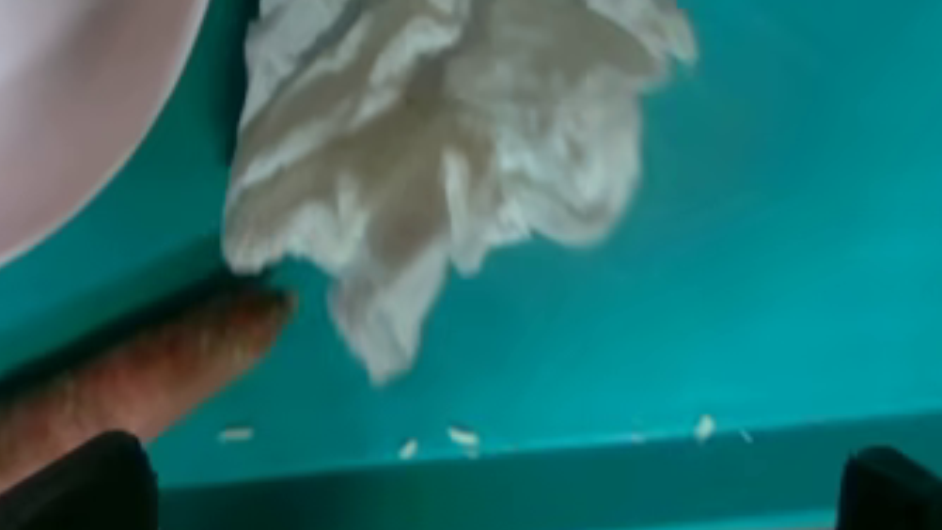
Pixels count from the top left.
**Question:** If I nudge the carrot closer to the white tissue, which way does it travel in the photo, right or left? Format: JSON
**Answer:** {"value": "right"}

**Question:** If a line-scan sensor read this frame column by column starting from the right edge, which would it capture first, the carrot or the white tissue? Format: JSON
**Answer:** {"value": "the white tissue"}

